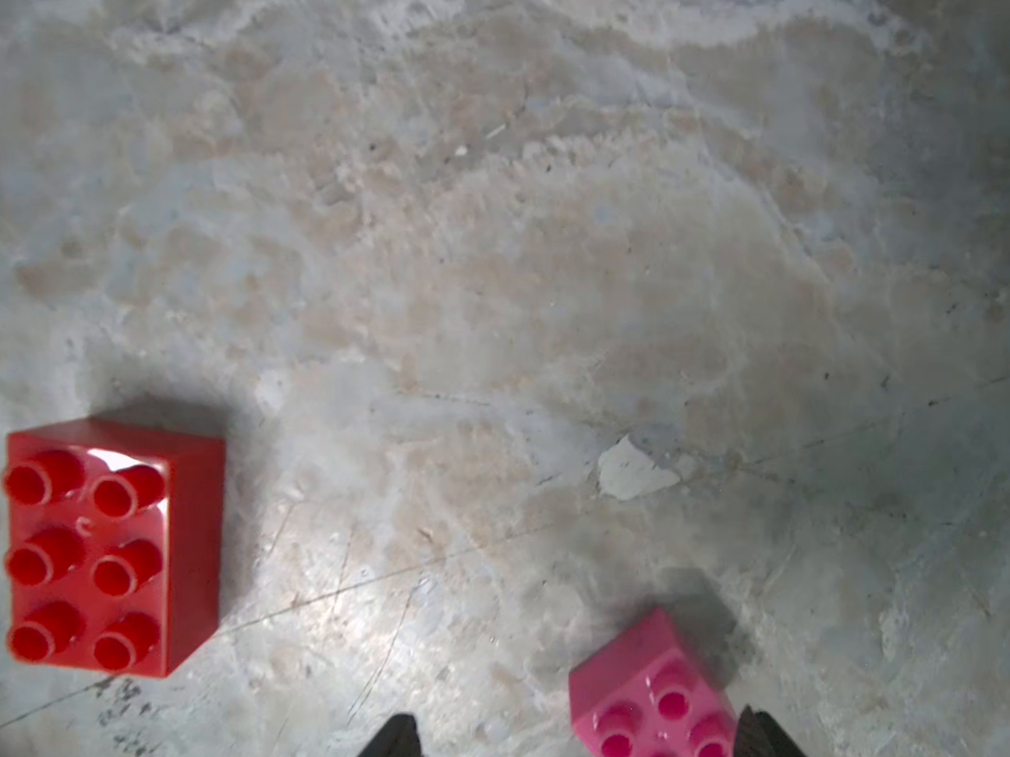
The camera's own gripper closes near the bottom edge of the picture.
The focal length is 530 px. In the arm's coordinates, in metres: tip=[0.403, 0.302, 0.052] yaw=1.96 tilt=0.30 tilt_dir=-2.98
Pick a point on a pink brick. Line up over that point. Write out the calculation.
Pink brick: pixel (649, 713)
Spot straight below the gripper: (553, 617)
Error right in the picture ≈ 0.021 m
Error up in the picture ≈ -0.012 m
Picture right, in the arm's axes = (cos(yaw), sin(yaw)) = (cos(1.96), sin(1.96)) = (-0.379, 0.925)
Picture up, in the arm's axes = (-sin(yaw), cos(yaw)) = (-0.925, -0.379)
Move = error right × picture right + error up × picture up = 0.021 × (-0.379, 0.925) + (-0.012) × (-0.925, -0.379) = (0.003, 0.024) m
Target = tip + move = (0.403, 0.302) + (0.003, 0.024) = (0.406, 0.326) m
Distance to move = √(0.003² + 0.024²) = 0.024 m
Lined up before the move (within 0.02 m)? 0.024 ≥ 0.02, so no
